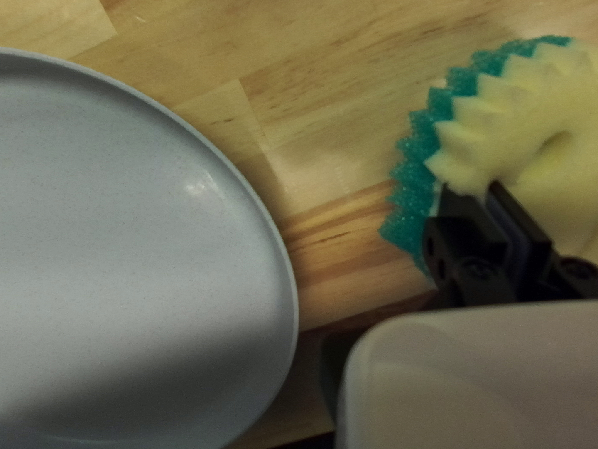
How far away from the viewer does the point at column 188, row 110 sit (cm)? It's roughly 19.8 cm from the lens.
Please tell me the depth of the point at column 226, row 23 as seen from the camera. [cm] Somewhere near 18.3 cm.
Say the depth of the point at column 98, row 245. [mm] Looks like 224 mm.
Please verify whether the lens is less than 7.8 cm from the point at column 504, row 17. No
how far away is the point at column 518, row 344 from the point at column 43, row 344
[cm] My estimate is 26.1 cm.
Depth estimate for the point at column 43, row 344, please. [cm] About 25.3 cm.
